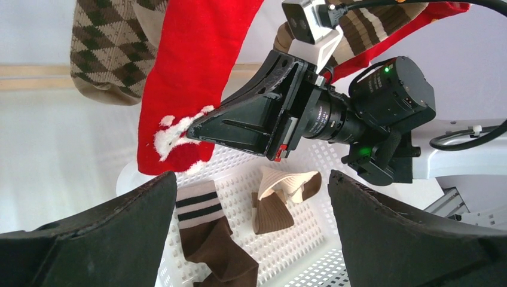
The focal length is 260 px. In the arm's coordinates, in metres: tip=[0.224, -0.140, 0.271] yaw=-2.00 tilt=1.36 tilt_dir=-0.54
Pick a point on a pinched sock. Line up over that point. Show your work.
Pinched sock: at (191, 78)
Where the gripper would land: (171, 231)
Error right in the picture: about -0.035 m, after correcting for the viewing angle (in raw pixels, the point is right of the landing spot)
Error up in the picture: about 0.089 m
Picture right, in the arm's axes = (cos(yaw), sin(yaw)) = (cos(-2.00), sin(-2.00)) = (-0.416, -0.909)
Picture up, in the arm's axes = (-sin(yaw), cos(yaw)) = (0.909, -0.416)
Move = error right * picture right + error up * picture up = -0.035 * (-0.416, -0.909) + 0.089 * (0.909, -0.416) = (0.095, -0.005) m
Target = tip + move = (0.224, -0.140) + (0.095, -0.005) = (0.319, -0.145) m
Length of the move = sqrt(0.095^2 + (-0.005)^2) = 0.095 m
Lined up before the move (within 0.02 m)? 0.095 >= 0.02, so no
